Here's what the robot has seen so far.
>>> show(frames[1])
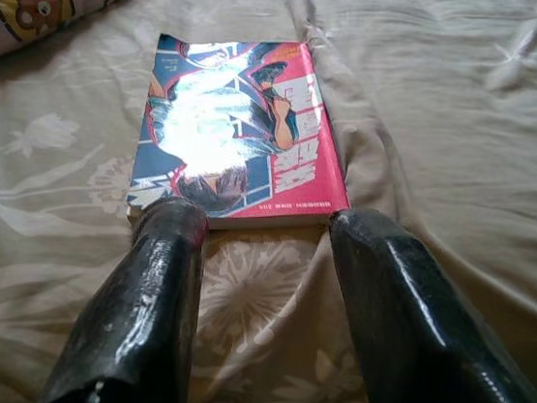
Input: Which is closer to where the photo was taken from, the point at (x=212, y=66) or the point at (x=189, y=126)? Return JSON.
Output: {"value": "point at (x=189, y=126)"}
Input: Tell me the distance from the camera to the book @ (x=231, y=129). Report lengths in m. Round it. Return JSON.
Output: {"value_m": 0.26}
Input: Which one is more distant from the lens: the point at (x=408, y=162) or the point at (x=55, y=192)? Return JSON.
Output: {"value": "point at (x=408, y=162)"}
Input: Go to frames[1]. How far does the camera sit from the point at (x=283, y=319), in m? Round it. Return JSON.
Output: {"value_m": 0.21}
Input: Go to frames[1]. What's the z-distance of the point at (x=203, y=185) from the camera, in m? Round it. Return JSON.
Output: {"value_m": 0.23}
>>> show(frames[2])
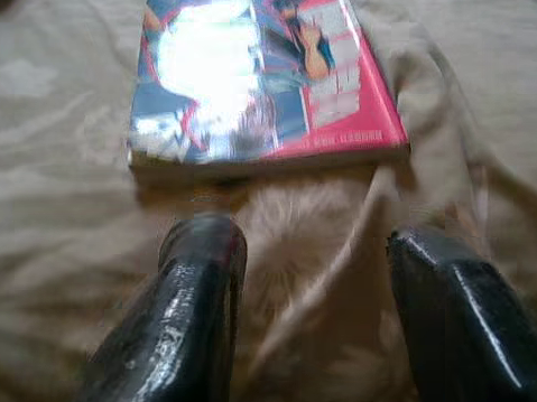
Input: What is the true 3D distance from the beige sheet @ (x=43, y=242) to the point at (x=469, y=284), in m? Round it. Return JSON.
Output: {"value_m": 0.18}
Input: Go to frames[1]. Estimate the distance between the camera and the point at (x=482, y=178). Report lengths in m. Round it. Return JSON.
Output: {"value_m": 0.27}
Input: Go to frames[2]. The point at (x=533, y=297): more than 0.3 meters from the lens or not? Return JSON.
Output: {"value": false}
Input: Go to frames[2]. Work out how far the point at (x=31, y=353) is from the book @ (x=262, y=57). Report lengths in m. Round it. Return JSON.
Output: {"value_m": 0.18}
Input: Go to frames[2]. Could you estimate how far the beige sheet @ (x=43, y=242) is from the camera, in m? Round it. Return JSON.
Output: {"value_m": 0.20}
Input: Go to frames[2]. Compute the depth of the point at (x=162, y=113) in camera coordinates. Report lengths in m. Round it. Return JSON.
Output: {"value_m": 0.22}
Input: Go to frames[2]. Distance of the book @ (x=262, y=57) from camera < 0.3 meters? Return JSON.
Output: {"value": true}
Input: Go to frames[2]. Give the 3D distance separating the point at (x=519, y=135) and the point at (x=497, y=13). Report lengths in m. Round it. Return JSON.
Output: {"value_m": 0.12}
